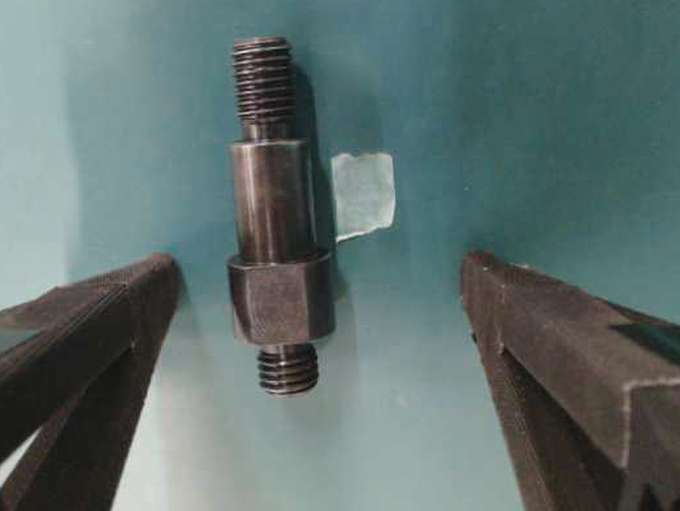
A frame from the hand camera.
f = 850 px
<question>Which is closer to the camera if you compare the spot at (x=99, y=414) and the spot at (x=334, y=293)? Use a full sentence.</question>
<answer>From the camera's viewpoint, the closer of the spot at (x=99, y=414) and the spot at (x=334, y=293) is the spot at (x=99, y=414).</answer>
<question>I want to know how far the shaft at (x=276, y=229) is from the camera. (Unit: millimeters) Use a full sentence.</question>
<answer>The z-distance from the camera to the shaft at (x=276, y=229) is 155 mm.</answer>
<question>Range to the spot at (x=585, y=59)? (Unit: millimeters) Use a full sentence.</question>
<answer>The distance between the lens and the spot at (x=585, y=59) is 159 mm.</answer>
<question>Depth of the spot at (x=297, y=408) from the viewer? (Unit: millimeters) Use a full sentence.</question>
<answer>By my estimate, the spot at (x=297, y=408) is 177 mm from the camera.</answer>
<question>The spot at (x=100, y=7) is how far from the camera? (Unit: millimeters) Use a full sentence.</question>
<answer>Along the camera's viewing axis, the spot at (x=100, y=7) is 156 mm out.</answer>
